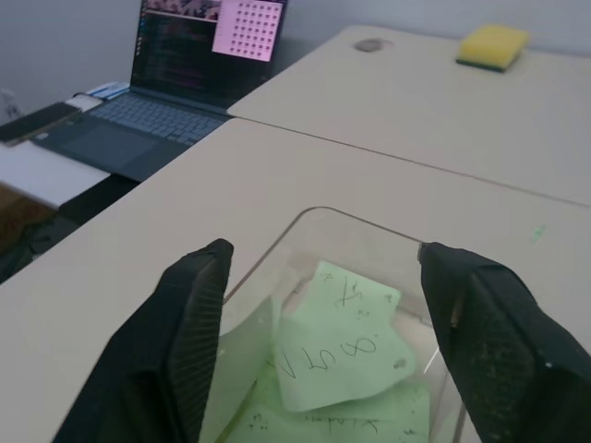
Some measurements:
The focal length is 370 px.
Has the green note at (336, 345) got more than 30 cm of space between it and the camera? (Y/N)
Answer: N
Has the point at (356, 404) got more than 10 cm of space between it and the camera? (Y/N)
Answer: Y
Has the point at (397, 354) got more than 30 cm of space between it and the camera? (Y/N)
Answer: N
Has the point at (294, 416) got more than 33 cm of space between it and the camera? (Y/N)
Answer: N
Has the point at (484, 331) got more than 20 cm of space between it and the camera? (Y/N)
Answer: N
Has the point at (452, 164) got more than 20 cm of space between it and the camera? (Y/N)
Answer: Y
